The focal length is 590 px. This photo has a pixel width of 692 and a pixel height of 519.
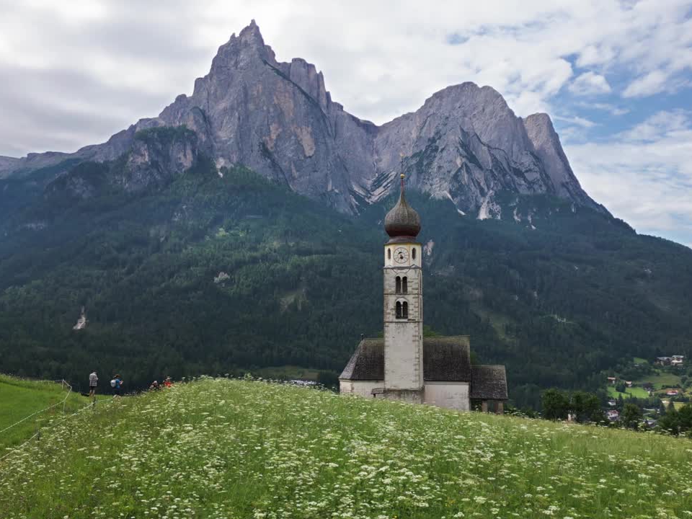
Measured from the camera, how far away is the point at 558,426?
30.8 m

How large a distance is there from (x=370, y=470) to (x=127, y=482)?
7735 mm

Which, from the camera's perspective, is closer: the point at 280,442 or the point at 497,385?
the point at 280,442

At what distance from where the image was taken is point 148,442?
2362 cm

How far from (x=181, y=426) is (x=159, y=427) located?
46.0 inches

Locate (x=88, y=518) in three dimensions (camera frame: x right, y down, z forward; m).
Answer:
(-7.30, 7.39, 17.40)

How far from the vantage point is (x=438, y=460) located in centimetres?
2124

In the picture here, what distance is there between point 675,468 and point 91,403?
34.8m

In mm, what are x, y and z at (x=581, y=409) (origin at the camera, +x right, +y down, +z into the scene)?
(26923, 17205, 65675)

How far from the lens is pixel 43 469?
72.4ft

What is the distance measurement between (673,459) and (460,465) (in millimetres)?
9783

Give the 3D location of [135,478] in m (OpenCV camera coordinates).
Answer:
(-6.69, 7.04, 19.47)

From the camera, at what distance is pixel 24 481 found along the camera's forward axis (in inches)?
837

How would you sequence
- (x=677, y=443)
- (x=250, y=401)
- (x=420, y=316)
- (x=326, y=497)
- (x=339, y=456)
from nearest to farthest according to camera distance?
(x=326, y=497)
(x=339, y=456)
(x=677, y=443)
(x=250, y=401)
(x=420, y=316)

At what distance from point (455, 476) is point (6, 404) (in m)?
32.7

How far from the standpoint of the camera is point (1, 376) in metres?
50.5

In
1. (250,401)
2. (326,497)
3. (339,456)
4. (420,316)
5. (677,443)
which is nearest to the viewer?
(326,497)

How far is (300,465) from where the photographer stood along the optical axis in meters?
19.7

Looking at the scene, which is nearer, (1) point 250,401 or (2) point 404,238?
(1) point 250,401

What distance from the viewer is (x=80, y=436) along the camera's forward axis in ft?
87.8

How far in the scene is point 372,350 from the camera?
205 feet

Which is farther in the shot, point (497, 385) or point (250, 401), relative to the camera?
point (497, 385)

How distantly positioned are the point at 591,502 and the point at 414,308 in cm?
4006
